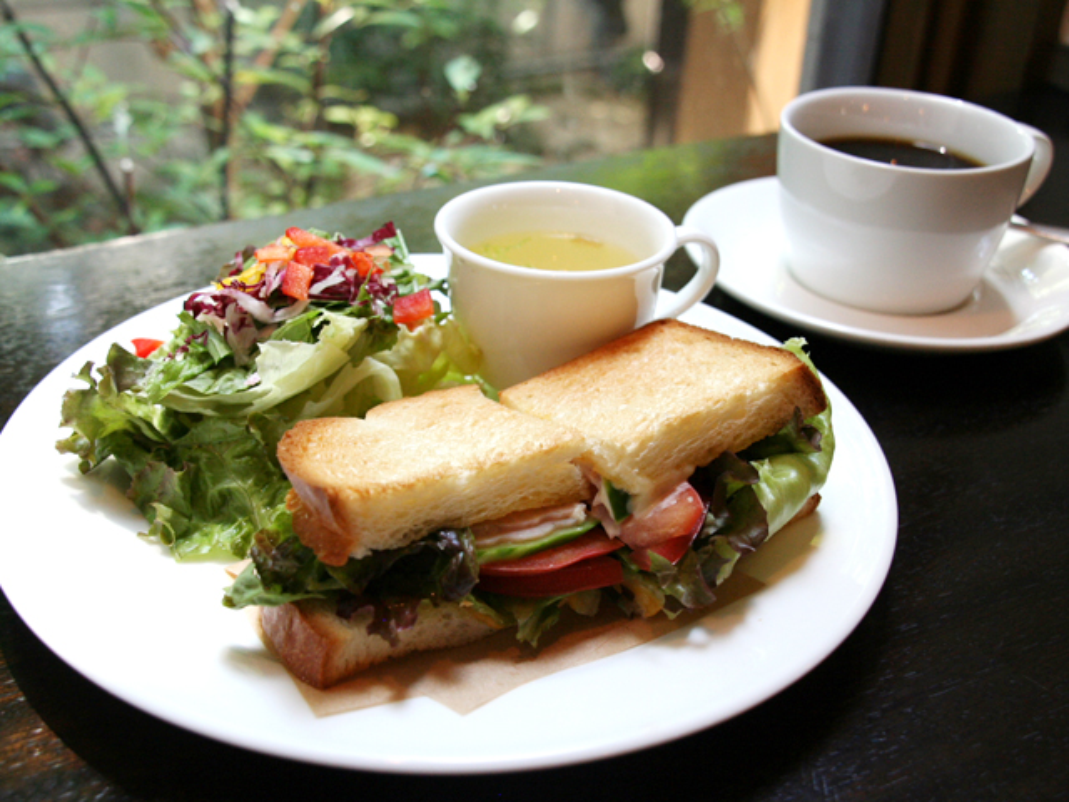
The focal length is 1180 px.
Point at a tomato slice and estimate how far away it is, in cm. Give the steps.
Position in the image: (557, 578)
Endpoints: (478, 587), (622, 570)
Size in pixels = √((622 - 478)² + (587 - 570)²) = 145 px
Real size ≈ 3.9 cm
Depth = focal length × real size / size in pixels = 1180 × 3.9 / 145 = 31.7 cm
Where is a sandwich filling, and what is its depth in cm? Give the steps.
Position in the image: (570, 547)
Endpoints: (224, 602), (820, 487)
Size in pixels = √((820 - 224)² + (602 - 487)²) = 607 px
Real size ≈ 16.3 cm
Depth = focal length × real size / size in pixels = 1180 × 16.3 / 607 = 31.7 cm
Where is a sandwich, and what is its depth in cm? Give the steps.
Position in the image: (535, 502)
Endpoints: (229, 592), (825, 411)
Size in pixels = √((825 - 229)² + (592 - 411)²) = 623 px
Real size ≈ 17.1 cm
Depth = focal length × real size / size in pixels = 1180 × 17.1 / 623 = 32.4 cm
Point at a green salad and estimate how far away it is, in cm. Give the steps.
Position in the image: (261, 381)
Endpoints: (84, 472), (421, 274)
Size in pixels = √((421 - 84)² + (472 - 274)²) = 391 px
Real size ≈ 12.3 cm
Depth = focal length × real size / size in pixels = 1180 × 12.3 / 391 = 37.1 cm
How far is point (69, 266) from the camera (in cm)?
48.5
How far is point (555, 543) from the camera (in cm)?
31.9
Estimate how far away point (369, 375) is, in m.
0.382
